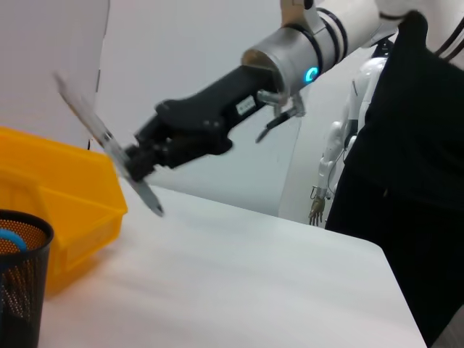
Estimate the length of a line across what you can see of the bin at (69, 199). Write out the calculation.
Real size ≈ 17.8 cm
Opposite edges: (28, 133), (97, 261)
Apparent size = √((97 − 28)² + (261 − 133)²) = 145 px
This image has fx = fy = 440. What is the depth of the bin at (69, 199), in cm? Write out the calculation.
Depth = focal length × real size ÷ apparent size = 440 × 17.8 ÷ 145 = 54.0 cm
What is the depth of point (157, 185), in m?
0.877
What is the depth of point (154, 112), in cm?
84.6
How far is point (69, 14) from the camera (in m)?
0.713
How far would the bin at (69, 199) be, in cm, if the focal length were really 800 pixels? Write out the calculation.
Depth = focal length × real size ÷ apparent size = 800 × 17.8 ÷ 145 = 98.2 cm
